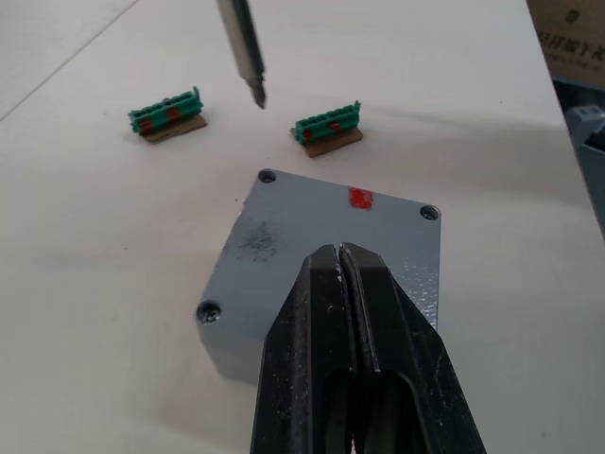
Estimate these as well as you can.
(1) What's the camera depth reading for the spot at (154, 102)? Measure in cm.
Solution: 25.8 centimeters
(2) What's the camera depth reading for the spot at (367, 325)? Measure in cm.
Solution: 6.4 centimeters
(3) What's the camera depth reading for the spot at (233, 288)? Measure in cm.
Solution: 11.9 centimeters
